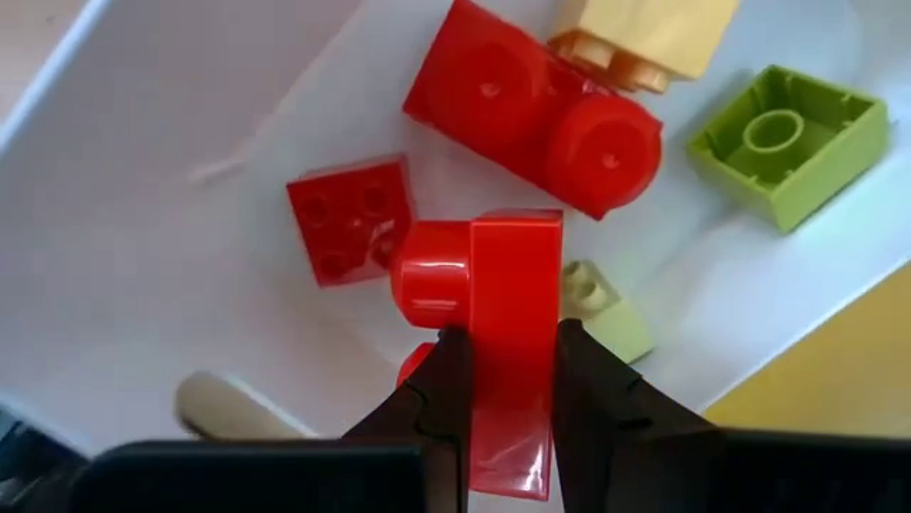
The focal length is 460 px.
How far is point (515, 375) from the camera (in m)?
0.095
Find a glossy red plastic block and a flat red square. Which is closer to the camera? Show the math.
Glossy red plastic block: pixel (493, 321), depth ≈ 9.5 cm
Flat red square: pixel (349, 215), depth ≈ 12.8 cm
Comparison: 9.5 < 12.8
Closer to the camera: glossy red plastic block
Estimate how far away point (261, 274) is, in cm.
15.4
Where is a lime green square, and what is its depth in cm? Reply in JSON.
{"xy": [787, 140], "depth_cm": 12.2}
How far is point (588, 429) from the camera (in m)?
0.067
